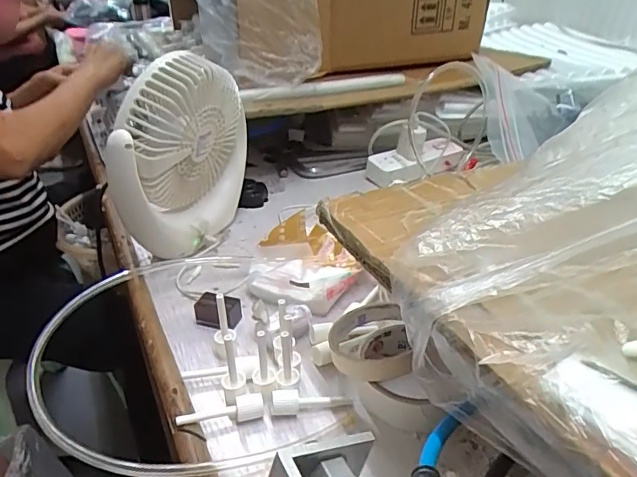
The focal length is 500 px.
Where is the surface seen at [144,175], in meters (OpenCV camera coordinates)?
(-0.173, -0.062, 0.496)

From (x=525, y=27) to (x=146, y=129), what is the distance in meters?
1.022

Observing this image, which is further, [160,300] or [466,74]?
[466,74]

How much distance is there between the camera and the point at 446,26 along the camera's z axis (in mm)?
845

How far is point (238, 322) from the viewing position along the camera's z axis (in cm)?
48.7

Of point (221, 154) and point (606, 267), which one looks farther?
point (221, 154)

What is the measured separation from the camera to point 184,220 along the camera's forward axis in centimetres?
57.4

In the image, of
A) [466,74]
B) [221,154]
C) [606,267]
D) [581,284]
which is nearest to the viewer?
[606,267]

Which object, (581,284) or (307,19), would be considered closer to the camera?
(581,284)

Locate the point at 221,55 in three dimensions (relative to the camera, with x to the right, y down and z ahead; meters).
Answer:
(-0.128, -0.244, 0.663)

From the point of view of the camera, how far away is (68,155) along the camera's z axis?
101.78 inches

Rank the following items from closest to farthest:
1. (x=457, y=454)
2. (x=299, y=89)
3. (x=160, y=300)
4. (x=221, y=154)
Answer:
(x=457, y=454) < (x=160, y=300) < (x=221, y=154) < (x=299, y=89)

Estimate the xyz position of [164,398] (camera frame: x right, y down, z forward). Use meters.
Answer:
(-0.122, 0.127, 0.397)

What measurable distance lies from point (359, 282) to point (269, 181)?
0.294 metres

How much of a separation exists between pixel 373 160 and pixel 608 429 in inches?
23.07

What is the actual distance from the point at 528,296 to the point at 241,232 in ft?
1.377

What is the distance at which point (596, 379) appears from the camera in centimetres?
20.0

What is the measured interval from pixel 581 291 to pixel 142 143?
401 mm

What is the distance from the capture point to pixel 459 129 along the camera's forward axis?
2.665ft

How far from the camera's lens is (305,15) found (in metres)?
0.703

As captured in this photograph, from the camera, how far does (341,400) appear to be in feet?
1.299

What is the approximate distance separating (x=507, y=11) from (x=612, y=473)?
119.3 cm

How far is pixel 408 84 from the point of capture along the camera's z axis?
0.779 meters
